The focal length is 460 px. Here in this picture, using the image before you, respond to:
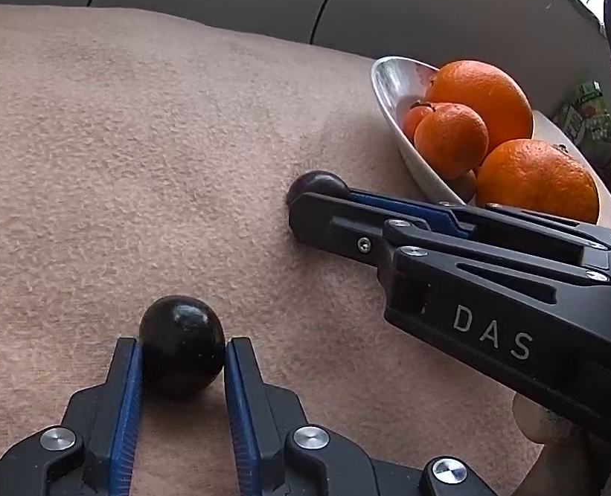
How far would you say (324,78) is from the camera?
286 millimetres

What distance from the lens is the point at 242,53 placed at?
26.0 centimetres

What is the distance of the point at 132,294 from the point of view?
0.132 meters

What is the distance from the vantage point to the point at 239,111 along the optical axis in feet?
0.717

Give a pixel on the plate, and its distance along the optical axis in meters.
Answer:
(397, 89), 0.276 meters

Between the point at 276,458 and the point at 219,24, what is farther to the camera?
the point at 219,24

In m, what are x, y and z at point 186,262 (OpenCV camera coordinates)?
(-0.040, 0.005, 0.149)

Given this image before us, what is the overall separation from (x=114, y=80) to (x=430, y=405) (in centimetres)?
19.5

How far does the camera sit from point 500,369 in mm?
87

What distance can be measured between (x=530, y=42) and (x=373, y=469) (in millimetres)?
796

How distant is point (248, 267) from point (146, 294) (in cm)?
3.9

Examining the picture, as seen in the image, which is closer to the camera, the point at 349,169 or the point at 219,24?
the point at 349,169

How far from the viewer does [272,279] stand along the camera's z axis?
16.0 centimetres

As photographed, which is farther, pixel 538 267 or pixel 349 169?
pixel 349 169

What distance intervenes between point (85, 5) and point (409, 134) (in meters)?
0.305

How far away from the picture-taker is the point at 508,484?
149mm

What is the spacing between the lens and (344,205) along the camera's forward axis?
0.157 meters

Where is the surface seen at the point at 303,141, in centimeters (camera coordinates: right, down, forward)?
(0.0, -5.2, 22.1)
